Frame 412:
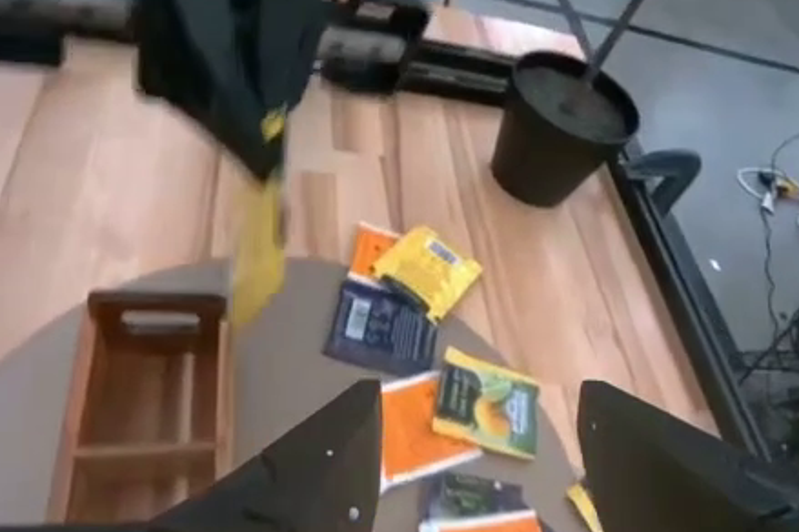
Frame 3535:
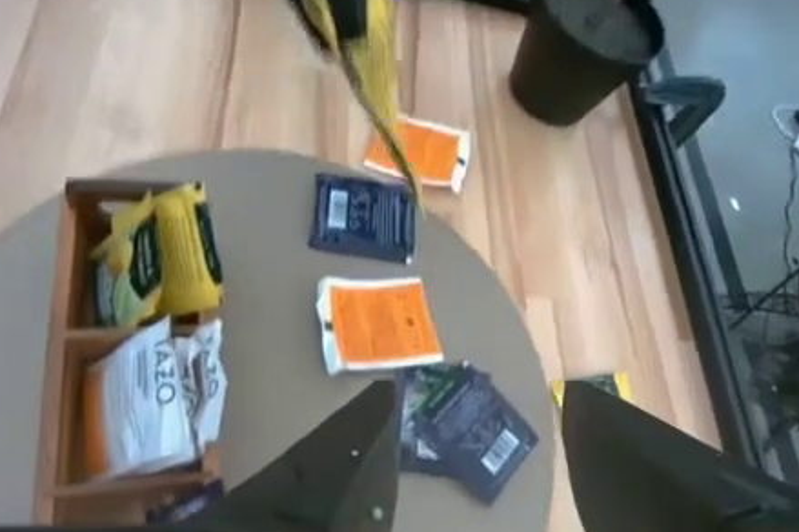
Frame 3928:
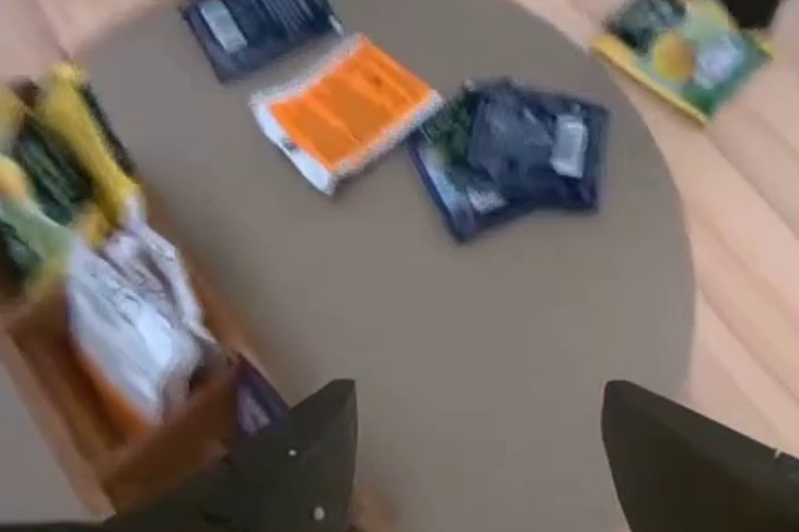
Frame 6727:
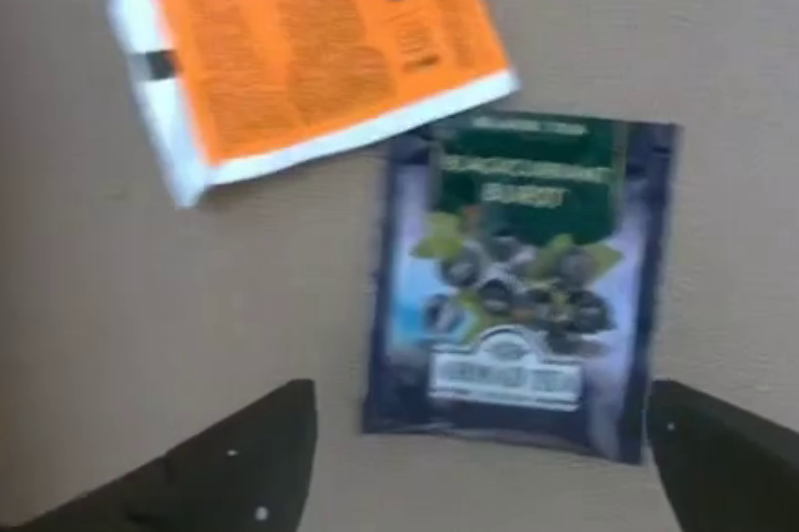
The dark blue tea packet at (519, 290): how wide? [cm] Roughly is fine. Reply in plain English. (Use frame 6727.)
Probably around 6 cm.
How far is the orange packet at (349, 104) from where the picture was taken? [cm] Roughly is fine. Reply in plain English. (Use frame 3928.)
The camera is 31 cm from the orange packet at (349, 104).
